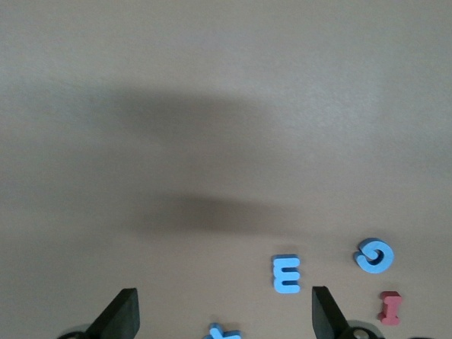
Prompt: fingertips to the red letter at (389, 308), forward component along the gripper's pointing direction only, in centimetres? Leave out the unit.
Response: 10.5

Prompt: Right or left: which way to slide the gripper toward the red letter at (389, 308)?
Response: right

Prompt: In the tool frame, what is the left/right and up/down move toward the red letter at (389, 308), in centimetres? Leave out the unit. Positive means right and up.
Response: (14.9, -7.2)

